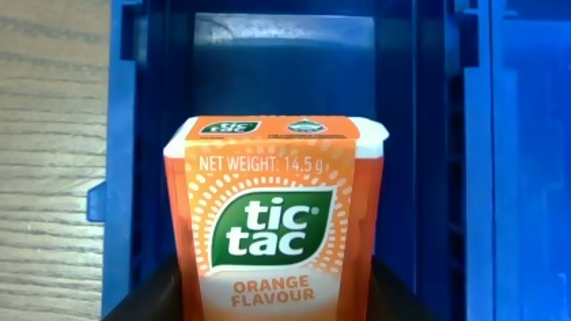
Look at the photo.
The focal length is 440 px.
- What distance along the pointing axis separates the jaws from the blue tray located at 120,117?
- approximately 2.5 centimetres
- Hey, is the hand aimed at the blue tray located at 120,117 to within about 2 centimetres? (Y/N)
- N
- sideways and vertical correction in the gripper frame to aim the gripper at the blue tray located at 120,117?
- 3.8 centimetres left; 2.6 centimetres up
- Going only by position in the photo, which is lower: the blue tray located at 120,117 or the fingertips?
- the fingertips
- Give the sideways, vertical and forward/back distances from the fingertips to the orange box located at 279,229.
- 0.3 centimetres right; 2.4 centimetres up; 1.0 centimetres back
